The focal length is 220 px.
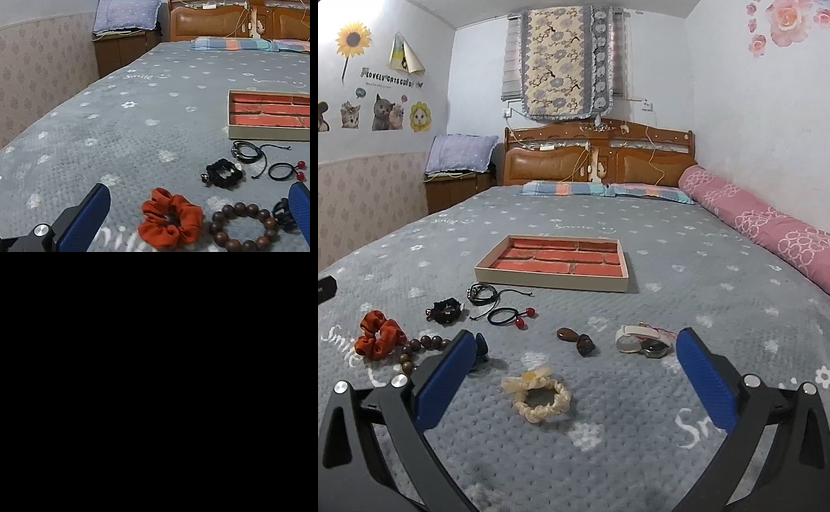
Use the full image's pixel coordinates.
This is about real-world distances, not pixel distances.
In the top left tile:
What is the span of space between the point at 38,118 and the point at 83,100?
91.0 cm

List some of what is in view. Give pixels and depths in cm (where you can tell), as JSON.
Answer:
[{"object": "nightstand", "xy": [123, 48], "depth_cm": 199.1}, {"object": "orange scrunchie", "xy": [171, 222], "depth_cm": 27.1}, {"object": "wooden bead bracelet", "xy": [245, 229]}, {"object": "black scrunchie", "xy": [223, 173], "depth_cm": 37.6}, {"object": "grey flowered bedspread", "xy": [128, 146], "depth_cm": 47.9}]

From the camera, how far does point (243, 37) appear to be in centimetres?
178.3

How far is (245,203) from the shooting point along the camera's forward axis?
30.3cm

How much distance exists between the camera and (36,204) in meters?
0.330

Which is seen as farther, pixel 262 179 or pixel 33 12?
pixel 33 12

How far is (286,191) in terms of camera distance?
301 millimetres

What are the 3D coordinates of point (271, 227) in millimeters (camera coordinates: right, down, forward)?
(150, 140, 239)

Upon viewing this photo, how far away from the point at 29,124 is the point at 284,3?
2477 millimetres

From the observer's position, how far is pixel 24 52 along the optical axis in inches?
50.52

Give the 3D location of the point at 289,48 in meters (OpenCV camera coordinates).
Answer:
(1.033, -0.631, 1.397)

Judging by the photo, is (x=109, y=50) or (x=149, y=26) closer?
(x=149, y=26)

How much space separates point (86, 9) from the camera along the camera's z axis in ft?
6.152

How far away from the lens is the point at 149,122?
575mm

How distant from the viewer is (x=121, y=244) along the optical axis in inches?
10.19

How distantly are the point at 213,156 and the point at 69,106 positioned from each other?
573 mm

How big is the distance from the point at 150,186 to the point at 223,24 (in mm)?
1883

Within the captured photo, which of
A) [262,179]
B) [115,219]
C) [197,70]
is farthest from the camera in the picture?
[197,70]
